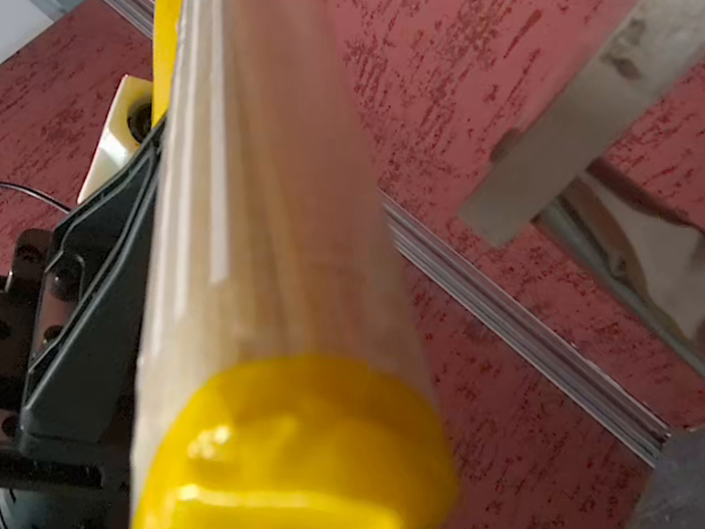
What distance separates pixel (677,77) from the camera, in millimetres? 143 millimetres
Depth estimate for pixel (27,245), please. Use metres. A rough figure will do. 0.19 metres
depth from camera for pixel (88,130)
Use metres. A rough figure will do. 0.87 metres
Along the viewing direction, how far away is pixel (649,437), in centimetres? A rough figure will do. 91 centimetres
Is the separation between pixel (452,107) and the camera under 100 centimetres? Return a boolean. true
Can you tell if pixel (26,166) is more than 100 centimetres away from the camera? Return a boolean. false
